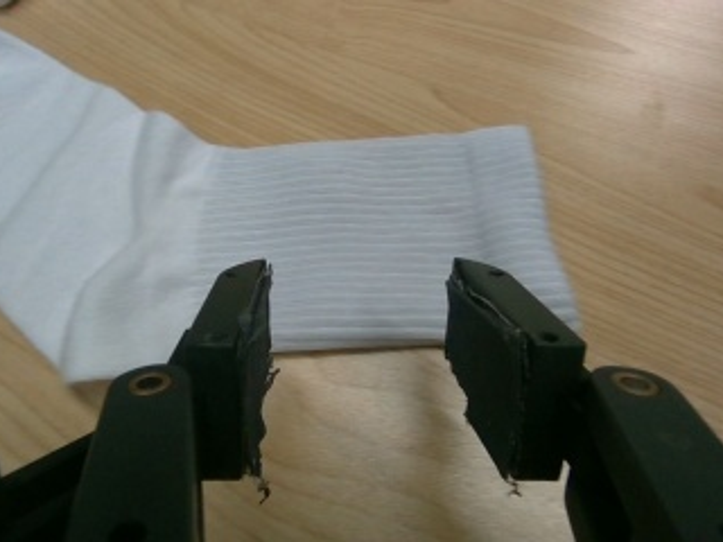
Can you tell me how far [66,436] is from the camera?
12.3 centimetres

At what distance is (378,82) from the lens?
0.182 m

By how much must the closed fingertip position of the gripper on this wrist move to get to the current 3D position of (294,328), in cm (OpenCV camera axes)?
(-1.8, 1.0, 2.5)

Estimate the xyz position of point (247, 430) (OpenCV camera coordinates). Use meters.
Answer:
(-0.018, 0.024, 0.074)

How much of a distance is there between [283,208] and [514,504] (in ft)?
0.339

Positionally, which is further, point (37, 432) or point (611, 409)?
point (37, 432)

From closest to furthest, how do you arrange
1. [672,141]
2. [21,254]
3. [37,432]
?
[37,432]
[21,254]
[672,141]

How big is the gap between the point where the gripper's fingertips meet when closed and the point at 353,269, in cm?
3.4

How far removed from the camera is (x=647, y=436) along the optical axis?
2.37 inches

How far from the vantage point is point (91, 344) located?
5.29 inches

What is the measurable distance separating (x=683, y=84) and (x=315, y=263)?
0.475 feet

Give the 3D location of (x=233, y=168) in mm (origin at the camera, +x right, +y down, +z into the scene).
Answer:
(-43, -35, 163)

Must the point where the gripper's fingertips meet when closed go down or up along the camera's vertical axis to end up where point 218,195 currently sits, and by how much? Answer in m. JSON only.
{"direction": "up", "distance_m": 0.031}

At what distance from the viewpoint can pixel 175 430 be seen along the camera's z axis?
0.186ft

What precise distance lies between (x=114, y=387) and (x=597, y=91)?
7.16 inches

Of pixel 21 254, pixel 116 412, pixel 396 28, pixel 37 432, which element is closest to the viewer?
pixel 116 412

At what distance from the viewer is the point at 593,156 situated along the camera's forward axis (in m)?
0.166

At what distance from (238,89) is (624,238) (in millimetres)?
140

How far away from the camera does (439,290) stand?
0.471 ft

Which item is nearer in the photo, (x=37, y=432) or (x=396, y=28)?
(x=37, y=432)

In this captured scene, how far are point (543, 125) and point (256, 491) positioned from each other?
0.146 metres

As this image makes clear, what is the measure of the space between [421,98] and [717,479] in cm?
15.0

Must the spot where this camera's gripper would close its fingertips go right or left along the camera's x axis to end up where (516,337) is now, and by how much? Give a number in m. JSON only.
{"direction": "right", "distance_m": 0.024}

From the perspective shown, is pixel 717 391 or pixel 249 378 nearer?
pixel 249 378

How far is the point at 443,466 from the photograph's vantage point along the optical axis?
12.3cm

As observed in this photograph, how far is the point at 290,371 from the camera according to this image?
132 millimetres

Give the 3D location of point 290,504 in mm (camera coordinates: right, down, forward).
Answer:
(-17, 57, 118)
